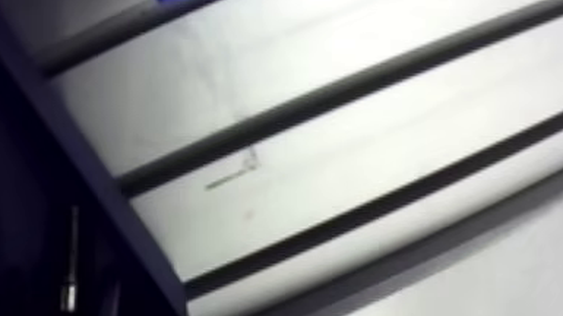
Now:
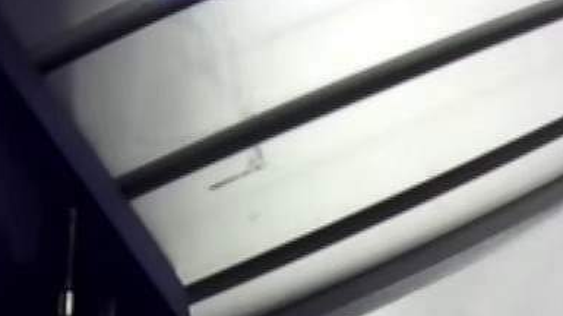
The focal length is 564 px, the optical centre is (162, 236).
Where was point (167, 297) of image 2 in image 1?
[167, 294]
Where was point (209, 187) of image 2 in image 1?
[205, 187]
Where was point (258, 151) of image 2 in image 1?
[252, 151]
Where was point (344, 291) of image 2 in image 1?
[337, 288]
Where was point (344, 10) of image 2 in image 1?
[333, 17]
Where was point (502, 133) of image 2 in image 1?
[489, 134]
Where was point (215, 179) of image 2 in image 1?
[211, 179]
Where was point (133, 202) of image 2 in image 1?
[133, 202]
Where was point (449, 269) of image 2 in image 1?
[440, 267]
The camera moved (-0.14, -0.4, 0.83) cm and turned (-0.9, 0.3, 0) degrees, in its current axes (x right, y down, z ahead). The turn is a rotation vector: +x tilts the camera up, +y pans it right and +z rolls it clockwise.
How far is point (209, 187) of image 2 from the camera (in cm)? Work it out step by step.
Same point in image 1: (205, 187)
Lens distortion: small
Without the rotation = (205, 187) rotated by (0.9, -0.3, 0) degrees = (202, 178)
Parallax in y = 178 - 187 = -9 px, too small to triangulate
Depth ~ 18.6 cm
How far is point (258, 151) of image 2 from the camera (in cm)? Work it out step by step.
Same point in image 1: (252, 151)
Lens distortion: small
Without the rotation = (252, 151) rotated by (0.9, -0.3, 0) degrees = (249, 142)
Parallax in x = 249 - 258 = -9 px, too small to triangulate
Depth ~ 18.1 cm
